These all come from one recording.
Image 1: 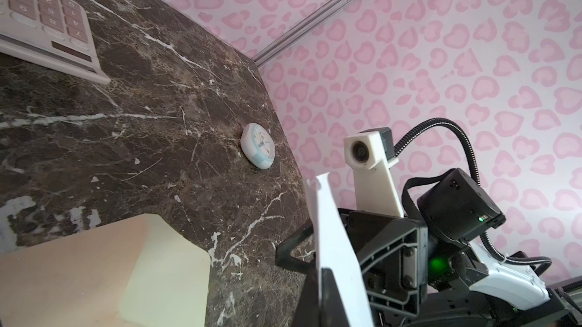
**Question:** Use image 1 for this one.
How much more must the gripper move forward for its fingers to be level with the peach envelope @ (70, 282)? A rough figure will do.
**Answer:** 3 inches

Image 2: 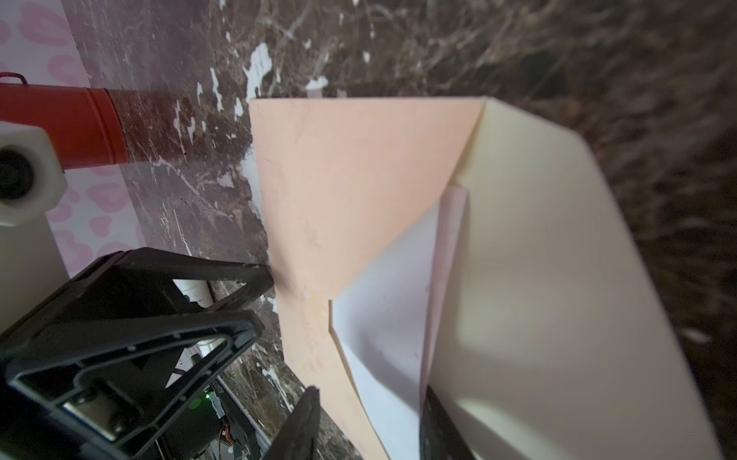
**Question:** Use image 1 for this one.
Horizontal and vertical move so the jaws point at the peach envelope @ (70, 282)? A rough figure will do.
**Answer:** left 8 inches, down 4 inches

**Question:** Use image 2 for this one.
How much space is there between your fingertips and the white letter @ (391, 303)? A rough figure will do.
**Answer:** 1 inch

